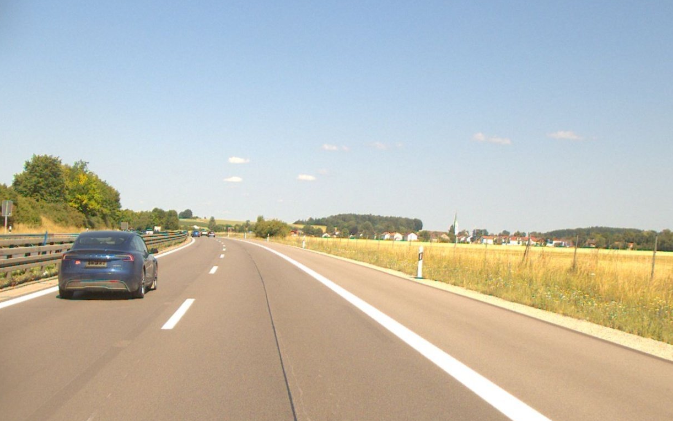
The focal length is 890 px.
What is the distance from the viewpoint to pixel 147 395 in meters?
8.09

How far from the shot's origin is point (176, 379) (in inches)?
355

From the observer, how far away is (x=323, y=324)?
14551 millimetres

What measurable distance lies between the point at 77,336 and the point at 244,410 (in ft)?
18.7

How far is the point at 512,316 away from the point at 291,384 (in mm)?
8388

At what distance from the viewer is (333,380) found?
904cm

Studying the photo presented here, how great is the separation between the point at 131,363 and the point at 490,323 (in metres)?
6.99

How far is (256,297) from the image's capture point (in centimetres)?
2015

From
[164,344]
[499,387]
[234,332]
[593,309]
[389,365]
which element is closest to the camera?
[499,387]

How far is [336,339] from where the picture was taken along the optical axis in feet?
41.7

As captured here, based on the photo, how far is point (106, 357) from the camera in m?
10.5

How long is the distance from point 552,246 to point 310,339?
1807 centimetres

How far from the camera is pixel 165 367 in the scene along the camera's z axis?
976 cm

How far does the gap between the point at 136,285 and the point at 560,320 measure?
333 inches

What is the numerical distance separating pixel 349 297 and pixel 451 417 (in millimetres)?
12857

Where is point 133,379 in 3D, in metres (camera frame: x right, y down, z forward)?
(-2.08, 1.66, 9.01)

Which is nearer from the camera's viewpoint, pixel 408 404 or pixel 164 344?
pixel 408 404

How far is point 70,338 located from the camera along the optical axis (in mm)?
12270

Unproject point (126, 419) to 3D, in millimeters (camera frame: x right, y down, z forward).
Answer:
(-1704, 1614, 7122)

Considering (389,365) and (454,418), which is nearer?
(454,418)

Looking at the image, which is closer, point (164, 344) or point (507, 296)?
point (164, 344)

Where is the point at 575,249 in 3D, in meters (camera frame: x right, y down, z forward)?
(7.04, 1.11, 26.69)

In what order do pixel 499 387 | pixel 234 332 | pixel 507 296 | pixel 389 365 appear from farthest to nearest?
pixel 507 296 > pixel 234 332 > pixel 389 365 > pixel 499 387
